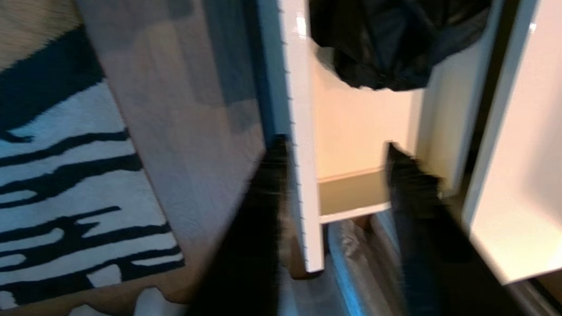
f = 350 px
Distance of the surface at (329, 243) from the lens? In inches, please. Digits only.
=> 36.1
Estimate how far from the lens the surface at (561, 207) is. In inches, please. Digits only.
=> 16.4
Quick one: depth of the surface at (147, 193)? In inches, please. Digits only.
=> 30.1
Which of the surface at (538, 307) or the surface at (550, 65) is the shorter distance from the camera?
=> surface at (550, 65)
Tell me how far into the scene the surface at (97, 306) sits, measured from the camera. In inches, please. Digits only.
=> 35.5
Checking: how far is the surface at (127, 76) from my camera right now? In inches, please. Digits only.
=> 25.1
